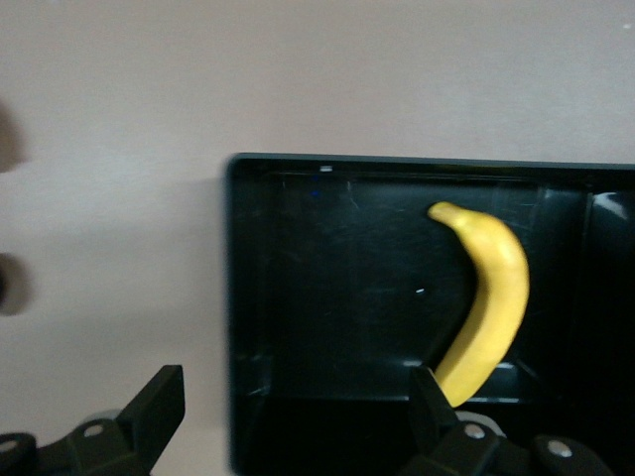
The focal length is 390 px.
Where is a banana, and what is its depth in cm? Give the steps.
Location: (479, 347)
Endpoints: (477, 212), (484, 382)
Size in pixels = √((484 - 477)² + (382 - 212)²) = 170 px
True size ≈ 15.1 cm
Distance = focal length × true size / size in pixels = 390 × 15.1 / 170 = 34.6 cm
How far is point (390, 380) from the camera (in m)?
0.38
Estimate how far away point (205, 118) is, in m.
0.34
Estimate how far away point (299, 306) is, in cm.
36.7
